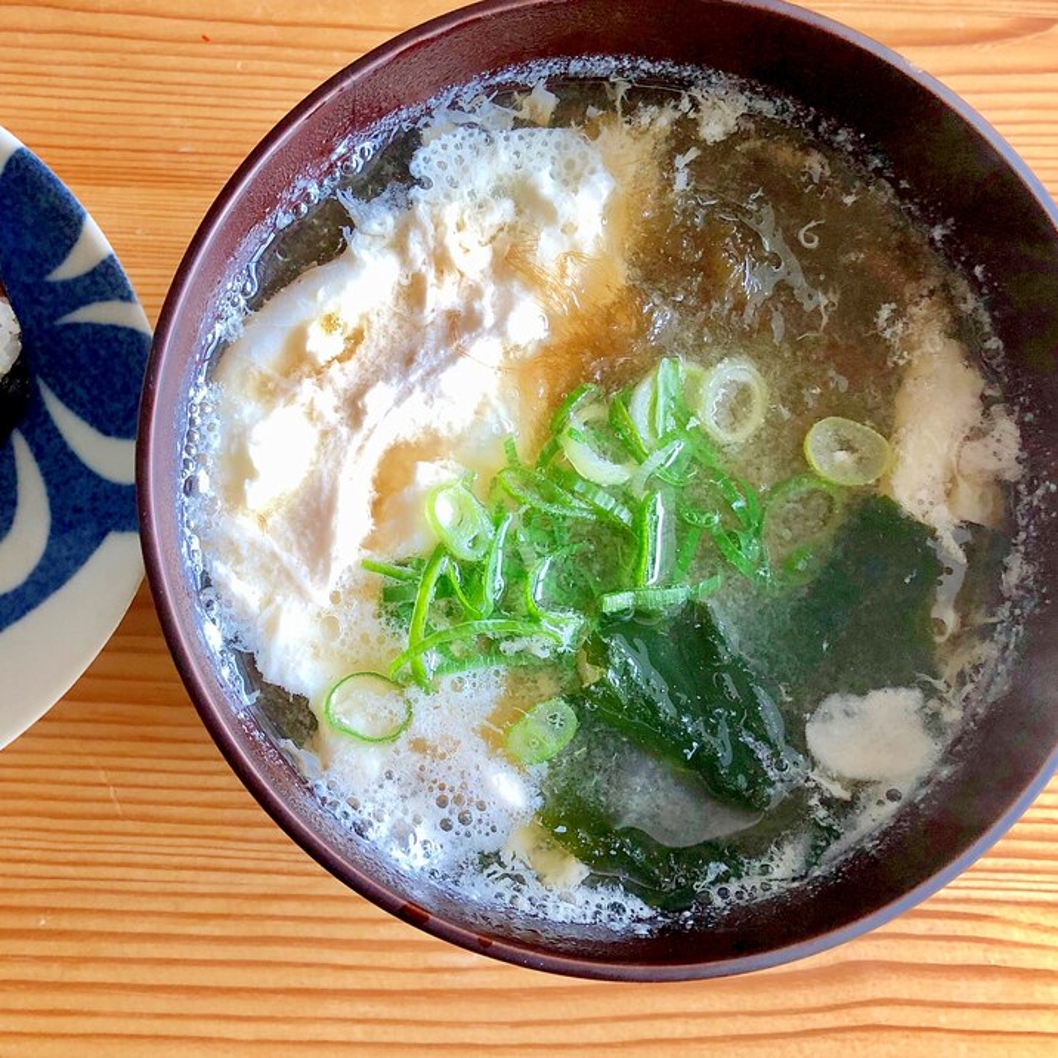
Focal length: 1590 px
depth reading for the seaweed piece located at x=692, y=704 (cm): 18.5
lens-to-point x=483, y=786 distance (cm): 18.1
Distance (point x=910, y=361, the seaweed piece located at x=692, y=704) (cm): 4.9
estimated depth of point x=579, y=825 (cm): 18.3
point x=664, y=442 depth (from camera) (cm): 18.5
point x=910, y=361 distance to camera (cm): 18.9
